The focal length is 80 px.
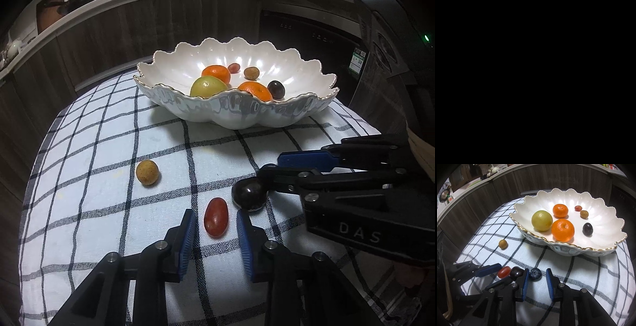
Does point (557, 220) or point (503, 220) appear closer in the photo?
point (557, 220)

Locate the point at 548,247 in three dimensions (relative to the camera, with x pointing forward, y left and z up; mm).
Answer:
(161, -24, 6)

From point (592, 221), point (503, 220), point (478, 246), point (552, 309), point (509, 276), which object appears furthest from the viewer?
point (503, 220)

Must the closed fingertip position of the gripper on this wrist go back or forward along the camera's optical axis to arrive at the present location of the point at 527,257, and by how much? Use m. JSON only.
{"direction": "forward", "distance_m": 0.026}

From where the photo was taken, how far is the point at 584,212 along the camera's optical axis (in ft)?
0.556

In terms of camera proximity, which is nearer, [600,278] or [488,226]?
[600,278]

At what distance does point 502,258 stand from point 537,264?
0.085 meters

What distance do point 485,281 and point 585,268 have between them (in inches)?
8.41

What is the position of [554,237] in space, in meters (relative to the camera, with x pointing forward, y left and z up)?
(0.147, -0.033, 0.025)

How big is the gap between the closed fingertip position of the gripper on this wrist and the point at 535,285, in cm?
2.5

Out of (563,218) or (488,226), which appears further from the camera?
(488,226)

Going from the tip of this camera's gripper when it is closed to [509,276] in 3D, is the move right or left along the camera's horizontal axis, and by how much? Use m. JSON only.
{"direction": "left", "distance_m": 0.051}

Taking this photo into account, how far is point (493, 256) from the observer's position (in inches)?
6.85

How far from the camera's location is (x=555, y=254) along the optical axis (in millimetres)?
149

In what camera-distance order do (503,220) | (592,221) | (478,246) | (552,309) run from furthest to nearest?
1. (503,220)
2. (478,246)
3. (592,221)
4. (552,309)

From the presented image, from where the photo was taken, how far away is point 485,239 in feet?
0.720

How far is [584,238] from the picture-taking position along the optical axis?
146 millimetres

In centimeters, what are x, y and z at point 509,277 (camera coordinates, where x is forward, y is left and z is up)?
(12.4, 4.9, -4.9)

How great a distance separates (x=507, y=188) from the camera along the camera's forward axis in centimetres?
66.5

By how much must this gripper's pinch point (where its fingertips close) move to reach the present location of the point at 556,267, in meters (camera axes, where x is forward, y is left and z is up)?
(0.003, -0.034, 0.004)

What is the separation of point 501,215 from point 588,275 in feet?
1.226

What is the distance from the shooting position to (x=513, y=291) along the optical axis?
66 mm

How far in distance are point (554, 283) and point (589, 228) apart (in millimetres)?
138

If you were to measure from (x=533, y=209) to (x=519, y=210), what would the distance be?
57mm

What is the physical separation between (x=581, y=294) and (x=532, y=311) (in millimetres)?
84

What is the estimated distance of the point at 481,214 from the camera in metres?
0.684

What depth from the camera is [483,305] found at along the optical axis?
4.4 cm
